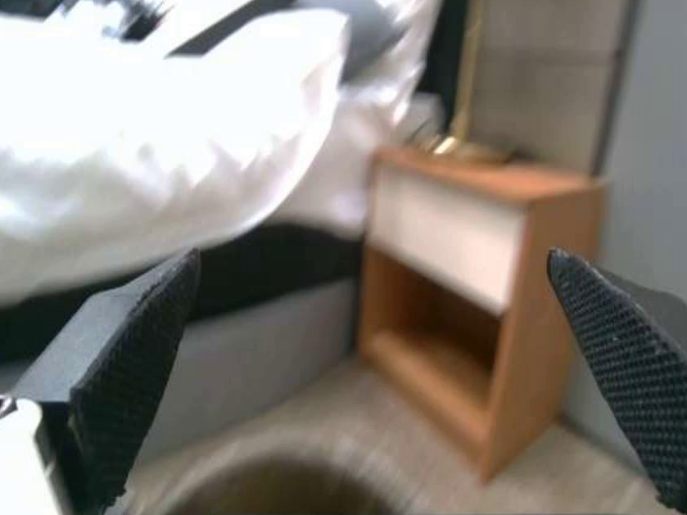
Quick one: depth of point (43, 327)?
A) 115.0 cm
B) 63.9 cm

B

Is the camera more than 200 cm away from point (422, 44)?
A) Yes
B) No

B

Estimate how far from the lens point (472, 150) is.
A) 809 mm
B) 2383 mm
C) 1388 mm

A

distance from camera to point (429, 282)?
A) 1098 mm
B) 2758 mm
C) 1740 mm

A

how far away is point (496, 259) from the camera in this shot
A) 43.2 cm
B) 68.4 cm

B

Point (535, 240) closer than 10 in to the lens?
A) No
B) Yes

A

